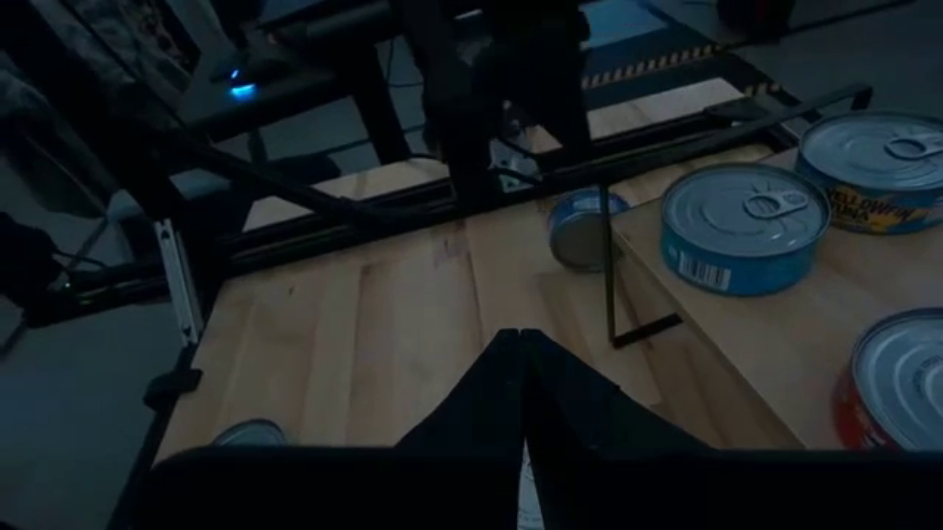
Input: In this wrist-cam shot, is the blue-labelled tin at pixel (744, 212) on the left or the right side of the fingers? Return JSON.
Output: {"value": "right"}
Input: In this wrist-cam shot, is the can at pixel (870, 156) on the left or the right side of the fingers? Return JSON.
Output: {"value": "right"}
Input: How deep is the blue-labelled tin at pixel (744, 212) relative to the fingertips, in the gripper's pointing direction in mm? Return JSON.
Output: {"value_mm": 182}
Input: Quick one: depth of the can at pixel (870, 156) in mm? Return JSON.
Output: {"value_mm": 280}
